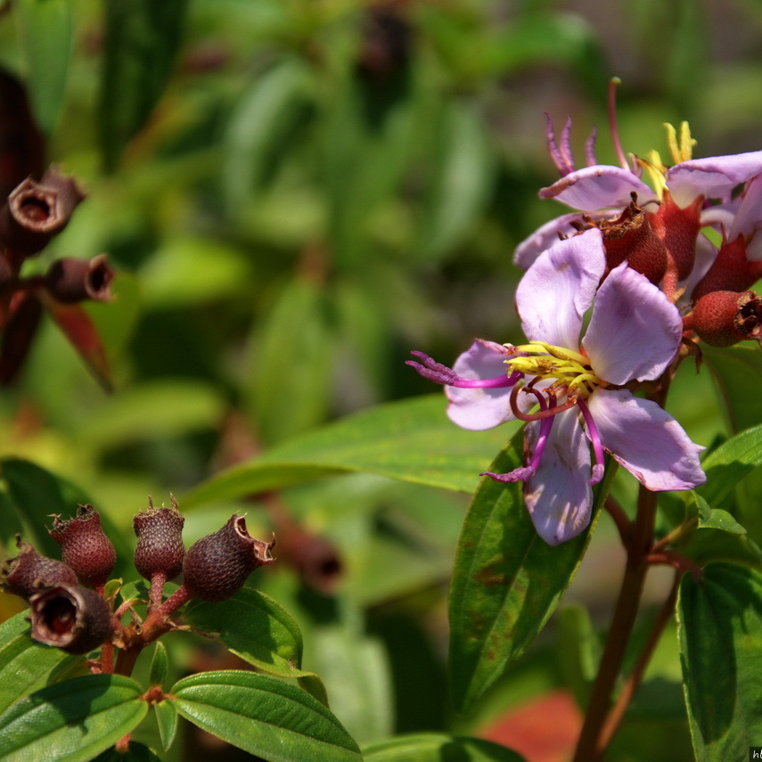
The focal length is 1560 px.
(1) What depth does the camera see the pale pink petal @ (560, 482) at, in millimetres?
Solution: 242 millimetres
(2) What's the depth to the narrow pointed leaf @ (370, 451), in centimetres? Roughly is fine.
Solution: 29 centimetres
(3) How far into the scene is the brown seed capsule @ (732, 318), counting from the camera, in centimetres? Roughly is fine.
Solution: 23 centimetres
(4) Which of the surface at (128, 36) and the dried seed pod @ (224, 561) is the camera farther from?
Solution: the surface at (128, 36)
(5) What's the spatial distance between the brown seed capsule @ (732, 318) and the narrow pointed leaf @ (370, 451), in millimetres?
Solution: 84 millimetres
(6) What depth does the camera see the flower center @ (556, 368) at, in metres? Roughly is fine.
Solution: 0.24 metres
